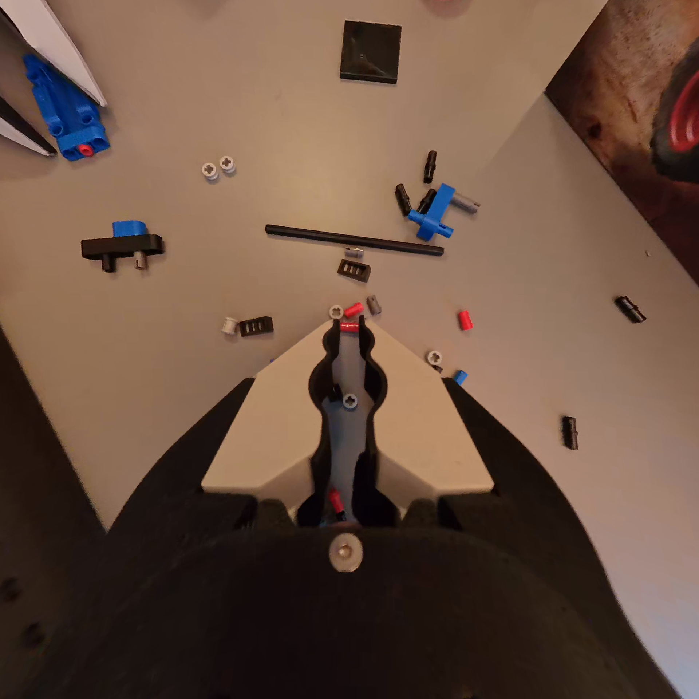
The camera sees the spot at pixel <469, 291> at a depth of 158 mm.
From the spot at pixel <120, 144> to the spot at pixel <469, 291> it is 204 mm.
The distance from the spot at pixel <633, 24> to the spot at pixel <189, 315> is 237 mm.
The picture puts the spot at pixel <189, 315> at a depth of 153 mm.
From where the picture was taken, the spot at pixel <321, 74> is about 164 mm away.
From where the picture was taken, the spot at pixel <633, 24> is about 123 mm away.
